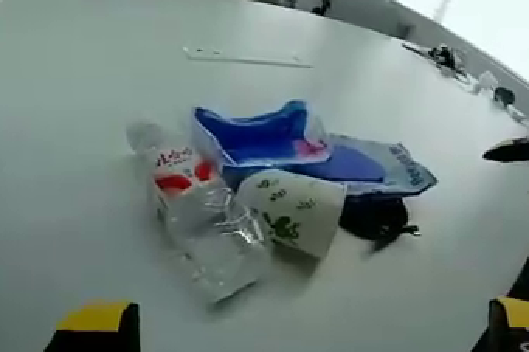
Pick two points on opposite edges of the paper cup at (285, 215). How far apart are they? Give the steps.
Actual size ≈ 5.6 cm
Endpoints: (279, 243), (296, 175)
Size in the image = √((296 - 279)² + (243 - 175)²) = 70 px
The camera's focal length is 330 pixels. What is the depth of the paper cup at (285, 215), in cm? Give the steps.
Depth = focal length · actual size / size in the image = 330 · 5.6 / 70 = 26.4 cm
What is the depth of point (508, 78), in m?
2.126
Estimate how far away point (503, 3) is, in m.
2.063
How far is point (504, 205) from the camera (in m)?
0.529
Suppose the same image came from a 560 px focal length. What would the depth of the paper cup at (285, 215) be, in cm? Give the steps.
Depth = focal length · actual size / size in the image = 560 · 5.6 / 70 = 44.8 cm
